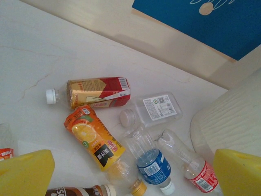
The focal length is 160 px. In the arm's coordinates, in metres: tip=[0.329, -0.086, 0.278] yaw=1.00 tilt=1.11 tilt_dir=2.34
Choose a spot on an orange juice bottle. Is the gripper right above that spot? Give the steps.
Orange juice bottle: at (96, 141)
Spot straight below the gripper: (76, 190)
Gap right in the picture ≈ 0.017 m
Gap up in the picture ≈ 0.080 m
Picture right, in the arm's axes = (cos(yaw), sin(yaw)) = (cos(1.00), sin(1.00)) = (0.540, 0.841)
Picture up, in the arm's axes = (-sin(yaw), cos(yaw)) = (-0.841, 0.540)
Move = gap right * picture right + gap up * picture up = 0.017 * (0.540, 0.841) + 0.080 * (-0.841, 0.540) = (-0.058, 0.057) m
Target = tip + move = (0.329, -0.086) + (-0.058, 0.057) = (0.271, -0.029) m
Length of the move = sqrt((-0.058)^2 + 0.057^2) = 0.081 m
Lined up (within 0.02 m)? 0.081 >= 0.02, so no
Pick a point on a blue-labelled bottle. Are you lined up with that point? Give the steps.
Blue-labelled bottle: at (151, 161)
Spot straight below the gripper: (76, 190)
Gap right in the picture ≈ 0.131 m
Gap up in the picture ≈ 0.053 m
Picture right, in the arm's axes = (cos(yaw), sin(yaw)) = (cos(1.00), sin(1.00)) = (0.540, 0.841)
Picture up, in the arm's axes = (-sin(yaw), cos(yaw)) = (-0.841, 0.540)
Move = gap right * picture right + gap up * picture up = 0.131 * (0.540, 0.841) + 0.053 * (-0.841, 0.540) = (0.026, 0.139) m
Target = tip + move = (0.329, -0.086) + (0.026, 0.139) = (0.355, 0.053) m
Length of the move = sqrt(0.026^2 + 0.139^2) = 0.141 m
Lined up (within 0.02 m)? 0.141 >= 0.02, so no
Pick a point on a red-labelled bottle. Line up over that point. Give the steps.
Red-labelled bottle: at (191, 161)
Spot straight below the gripper: (76, 190)
Gap right in the picture ≈ 0.244 m
Gap up in the picture ≈ 0.065 m
Picture right, in the arm's axes = (cos(yaw), sin(yaw)) = (cos(1.00), sin(1.00)) = (0.540, 0.841)
Picture up, in the arm's axes = (-sin(yaw), cos(yaw)) = (-0.841, 0.540)
Move = gap right * picture right + gap up * picture up = 0.244 * (0.540, 0.841) + 0.065 * (-0.841, 0.540) = (0.077, 0.240) m
Target = tip + move = (0.329, -0.086) + (0.077, 0.240) = (0.406, 0.154) m
Length of the move = sqrt(0.077^2 + 0.240^2) = 0.252 m
Lined up already (within 0.02 m)? 0.252 >= 0.02, so no
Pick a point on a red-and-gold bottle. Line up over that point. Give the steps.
Red-and-gold bottle: at (96, 93)
Spot straight below the gripper: (76, 190)
Gap right in the picture ≈ 0.003 m
Gap up in the picture ≈ 0.180 m
Picture right, in the arm's axes = (cos(yaw), sin(yaw)) = (cos(1.00), sin(1.00)) = (0.540, 0.841)
Picture up, in the arm's axes = (-sin(yaw), cos(yaw)) = (-0.841, 0.540)
Move = gap right * picture right + gap up * picture up = 0.003 * (0.540, 0.841) + 0.180 * (-0.841, 0.540) = (-0.150, 0.100) m
Target = tip + move = (0.329, -0.086) + (-0.150, 0.100) = (0.179, 0.014) m
Length of the move = sqrt((-0.150)^2 + 0.100^2) = 0.180 m
Lined up already (within 0.02 m)? 0.180 >= 0.02, so no
